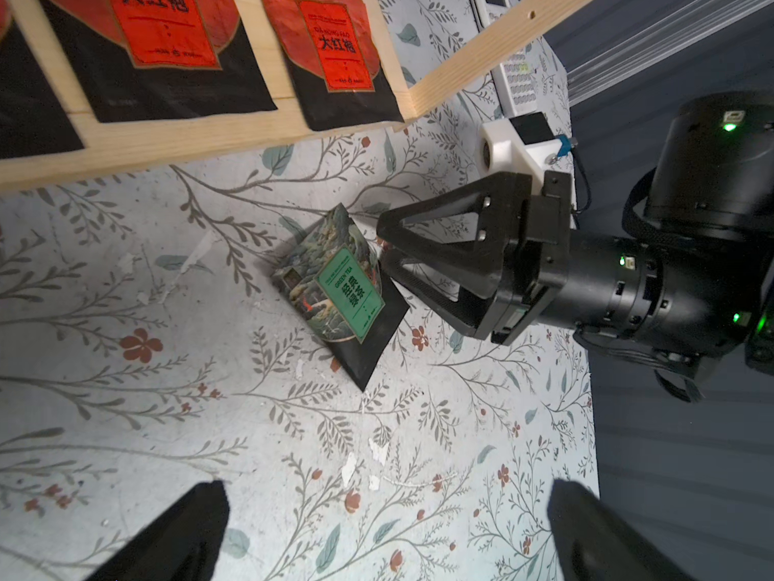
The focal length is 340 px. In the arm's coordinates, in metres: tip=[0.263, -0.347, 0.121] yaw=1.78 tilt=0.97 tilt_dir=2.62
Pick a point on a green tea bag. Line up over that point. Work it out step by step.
Green tea bag: at (342, 294)
Spot straight below the gripper: (235, 444)
Gap right in the picture ≈ 0.055 m
Gap up in the picture ≈ 0.077 m
Picture right, in the arm's axes = (cos(yaw), sin(yaw)) = (cos(1.78), sin(1.78)) = (-0.208, 0.978)
Picture up, in the arm's axes = (-sin(yaw), cos(yaw)) = (-0.978, -0.208)
Move = gap right × picture right + gap up × picture up = 0.055 × (-0.208, 0.978) + 0.077 × (-0.978, -0.208) = (-0.087, 0.038) m
Target = tip + move = (0.263, -0.347) + (-0.087, 0.038) = (0.176, -0.309) m
Length of the move = √((-0.087)² + 0.038²) = 0.095 m
Lined up before moving (within 0.02 m)? 0.095 ≥ 0.02, so no
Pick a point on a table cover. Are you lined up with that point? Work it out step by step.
Table cover: at (52, 316)
Spot straight below the gripper: (235, 444)
Gap right in the picture ≈ -0.073 m
Gap up in the picture ≈ 0.052 m
Picture right, in the arm's axes = (cos(yaw), sin(yaw)) = (cos(1.78), sin(1.78)) = (-0.208, 0.978)
Picture up, in the arm's axes = (-sin(yaw), cos(yaw)) = (-0.978, -0.208)
Move = gap right × picture right + gap up × picture up = -0.073 × (-0.208, 0.978) + 0.052 × (-0.978, -0.208) = (-0.036, -0.082) m
Target = tip + move = (0.263, -0.347) + (-0.036, -0.082) = (0.227, -0.429) m
Length of the move = √((-0.036)² + (-0.082)²) = 0.090 m
Lined up (within 0.02 m)? 0.090 ≥ 0.02, so no
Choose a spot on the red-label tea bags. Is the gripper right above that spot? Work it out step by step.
Red-label tea bags: at (165, 35)
Spot straight below the gripper: (235, 444)
Gap right in the picture ≈ -0.054 m
Gap up in the picture ≈ 0.162 m
Picture right, in the arm's axes = (cos(yaw), sin(yaw)) = (cos(1.78), sin(1.78)) = (-0.208, 0.978)
Picture up, in the arm's axes = (-sin(yaw), cos(yaw)) = (-0.978, -0.208)
Move = gap right × picture right + gap up × picture up = -0.054 × (-0.208, 0.978) + 0.162 × (-0.978, -0.208) = (-0.147, -0.087) m
Target = tip + move = (0.263, -0.347) + (-0.147, -0.087) = (0.116, -0.434) m
Length of the move = √((-0.147)² + (-0.087)²) = 0.171 m
Lined up (within 0.02 m)? 0.171 ≥ 0.02, so no
